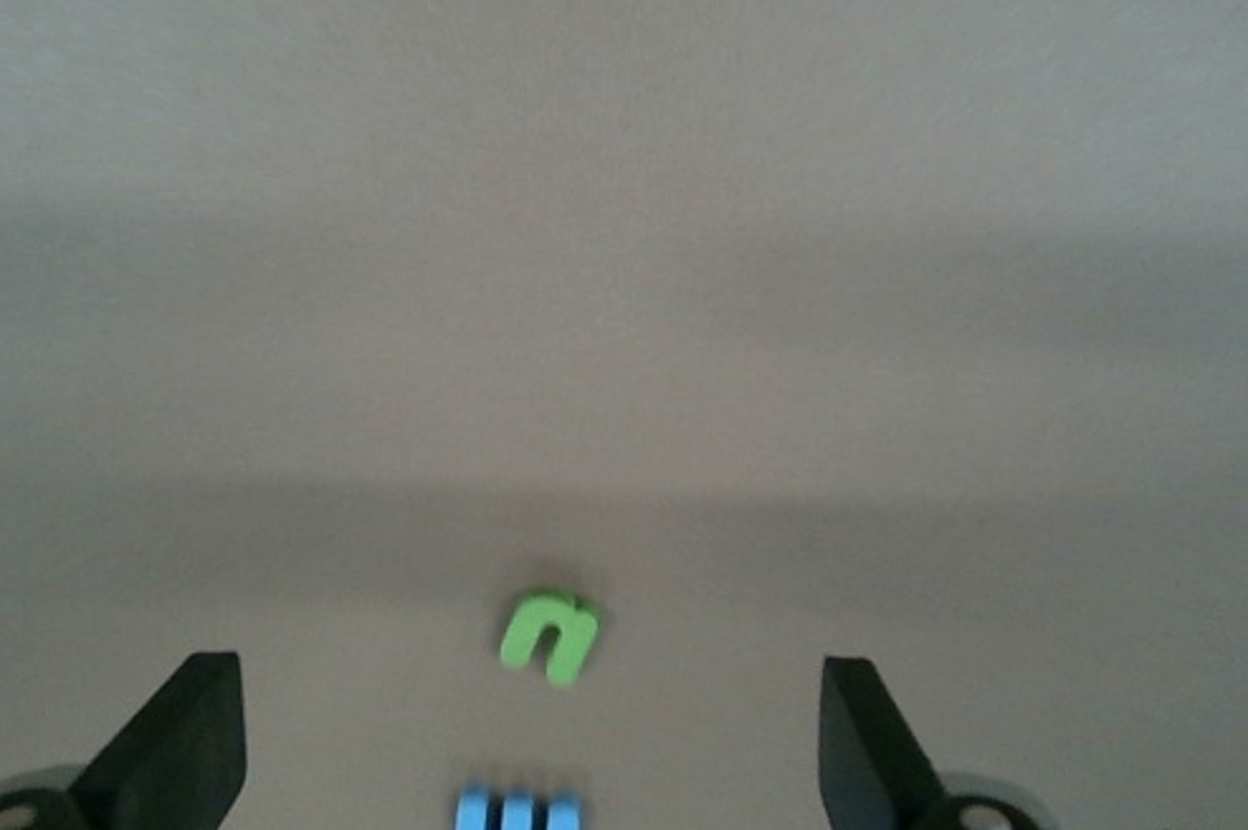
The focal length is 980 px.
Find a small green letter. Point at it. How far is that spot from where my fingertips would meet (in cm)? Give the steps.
Where the fingertips would meet: pixel (531, 713), depth ~ 16.4 cm
Small green letter: pixel (542, 611), depth ~ 27.7 cm
Forward = object depth - fingertip depth = 27.7 - 16.4 = 11.3 cm
Right of the fingertips ~ -0.4 cm
Down from the fingertips ~ 1.4 cm
Total distance = sqrt(forward**2 + right**2 + down**2) = sqrt(11.3**2 + (-0.4)**2 + 1.4**2) = 11.4 cm
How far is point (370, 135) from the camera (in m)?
0.261
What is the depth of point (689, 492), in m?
0.279
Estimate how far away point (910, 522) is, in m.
0.281
